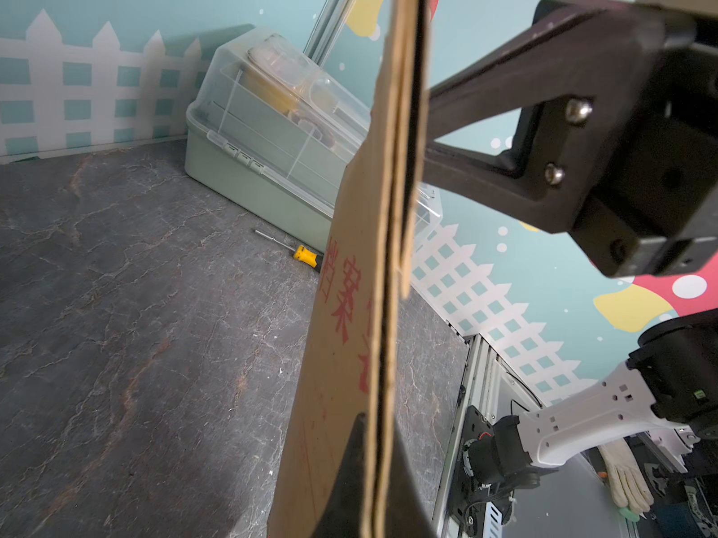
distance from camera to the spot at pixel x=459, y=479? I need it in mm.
505 mm

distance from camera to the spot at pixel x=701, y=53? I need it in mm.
75 mm

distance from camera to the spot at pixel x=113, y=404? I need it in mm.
322 mm

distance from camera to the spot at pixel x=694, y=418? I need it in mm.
275 mm

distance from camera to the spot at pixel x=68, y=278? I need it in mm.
356 mm

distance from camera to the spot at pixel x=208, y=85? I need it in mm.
417 mm

